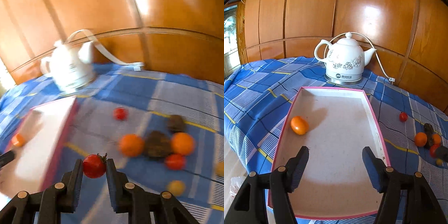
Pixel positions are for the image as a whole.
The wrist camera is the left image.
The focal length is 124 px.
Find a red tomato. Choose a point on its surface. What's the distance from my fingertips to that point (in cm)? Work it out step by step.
Where the fingertips would meet: pixel (95, 163), depth ≈ 12.9 cm
Red tomato: pixel (94, 166), depth ≈ 11.3 cm
Ahead = object depth - fingertip depth = 11.3 - 12.9 = -1.6 cm
Right of the fingertips ≈ -0.1 cm
Down from the fingertips ≈ -0.1 cm
Total distance = √(ahead² + right² + down²) = √((-1.6)² + (-0.1)² + (-0.1)²) = 1.6 cm
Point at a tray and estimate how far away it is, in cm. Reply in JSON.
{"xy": [65, 137], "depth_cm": 26.8}
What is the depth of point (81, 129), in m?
0.280
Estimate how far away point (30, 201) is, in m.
0.060
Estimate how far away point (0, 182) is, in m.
0.243
